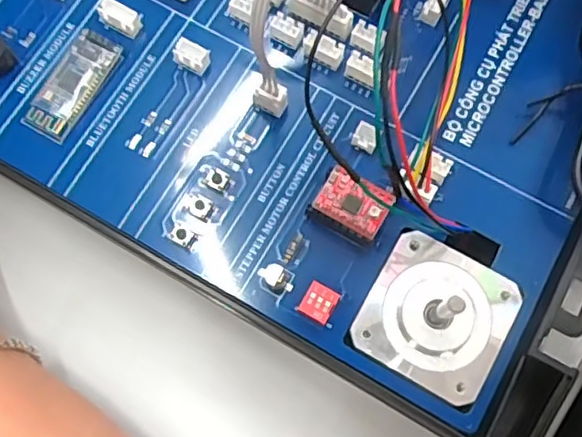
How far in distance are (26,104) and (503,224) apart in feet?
0.525

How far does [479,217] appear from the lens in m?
0.195

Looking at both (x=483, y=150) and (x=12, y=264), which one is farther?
(x=12, y=264)

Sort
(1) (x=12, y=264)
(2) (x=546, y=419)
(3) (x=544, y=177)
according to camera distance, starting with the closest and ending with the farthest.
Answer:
(2) (x=546, y=419) < (3) (x=544, y=177) < (1) (x=12, y=264)

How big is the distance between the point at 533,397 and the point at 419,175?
2.88 inches

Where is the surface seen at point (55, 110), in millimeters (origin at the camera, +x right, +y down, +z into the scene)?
(-77, -35, 198)

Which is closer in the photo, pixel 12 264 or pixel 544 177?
pixel 544 177

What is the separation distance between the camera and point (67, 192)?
7.69 inches

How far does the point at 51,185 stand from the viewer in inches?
7.71

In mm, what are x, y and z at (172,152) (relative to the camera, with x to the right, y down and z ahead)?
(-39, -22, 200)

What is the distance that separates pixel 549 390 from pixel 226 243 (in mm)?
105

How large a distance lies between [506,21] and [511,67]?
0.060 feet

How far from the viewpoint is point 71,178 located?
197mm

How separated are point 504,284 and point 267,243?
0.074 meters

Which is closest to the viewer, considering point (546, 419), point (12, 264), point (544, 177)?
point (546, 419)

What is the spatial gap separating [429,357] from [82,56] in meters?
0.147

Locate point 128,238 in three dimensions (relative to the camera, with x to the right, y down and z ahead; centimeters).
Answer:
(-5.1, 0.6, 19.2)

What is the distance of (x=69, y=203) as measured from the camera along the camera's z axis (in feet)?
0.642

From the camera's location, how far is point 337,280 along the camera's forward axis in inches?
7.47

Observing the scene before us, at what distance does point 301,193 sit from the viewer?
0.644 ft

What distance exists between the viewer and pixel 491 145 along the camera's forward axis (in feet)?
0.663

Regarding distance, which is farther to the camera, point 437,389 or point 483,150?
point 483,150

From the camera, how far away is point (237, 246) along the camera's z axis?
19.1 centimetres
